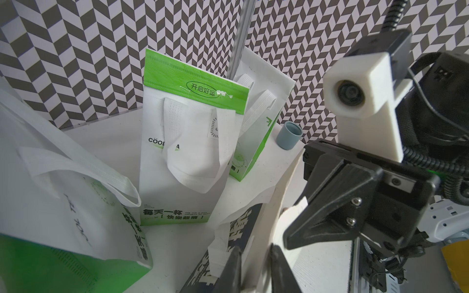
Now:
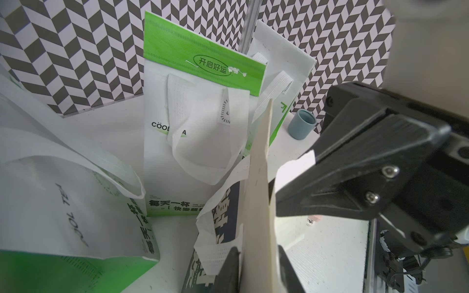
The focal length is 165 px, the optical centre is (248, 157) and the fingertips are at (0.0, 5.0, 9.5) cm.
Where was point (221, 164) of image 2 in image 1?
[211, 174]
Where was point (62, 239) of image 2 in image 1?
[73, 239]
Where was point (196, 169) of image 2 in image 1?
[189, 179]
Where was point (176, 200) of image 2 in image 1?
[169, 209]
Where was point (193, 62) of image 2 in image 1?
[186, 87]
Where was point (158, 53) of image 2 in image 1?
[156, 81]
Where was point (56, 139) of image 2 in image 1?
[65, 155]
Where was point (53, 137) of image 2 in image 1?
[62, 153]
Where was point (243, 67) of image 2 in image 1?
[230, 90]
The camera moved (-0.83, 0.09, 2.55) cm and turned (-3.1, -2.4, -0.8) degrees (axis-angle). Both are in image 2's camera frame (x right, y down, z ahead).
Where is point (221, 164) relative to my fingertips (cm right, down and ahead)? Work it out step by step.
Match in image 1: (211, 174)
Lens distortion: small
Without the rotation = (211, 174) rotated by (3.1, 2.4, 0.8) degrees = (218, 164)
Shift in x = 218 - 221 = -3 px, too small to triangulate
Estimated depth ~ 21.2 cm
Right of the camera = (x - centre x) * depth / focal length = (221 - 248) * 21.2 / 165 = -3.5 cm
Down from the camera = (y - centre y) * depth / focal length = (164 - 157) * 21.2 / 165 = 0.9 cm
Offset = (right, down, depth) - fingertips = (-3.5, 0.9, 21.2) - (0.0, 5.0, 9.5) = (-3.5, -4.1, 11.7) cm
If I closed now, would that point be between the fingertips? no
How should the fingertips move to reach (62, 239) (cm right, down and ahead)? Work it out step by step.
Match in image 1: (73, 239)
Lens distortion: small
Without the rotation = (73, 239) rotated by (3.1, 2.4, 0.8) degrees = (90, 223)
Shift in x = 90 - 62 = 28 px
Pixels from centre = 90 - 248 = -158 px
Depth = (focal length * move right - pixels from centre * move ahead) / shift = (165 * (-0.83) - (-158) * 2.55) / 28 = (-136.95 - (-402.9)) / 28 = 265.95 / 28 = 9.5 cm
Right of the camera ~ -10.8 cm
Down from the camera ~ 4.4 cm
Offset = (right, down, depth) - fingertips = (-10.8, 4.4, 9.5) - (0.0, 5.0, 9.5) = (-10.8, -0.6, 0.0) cm
If I closed now, would that point be between the fingertips? no
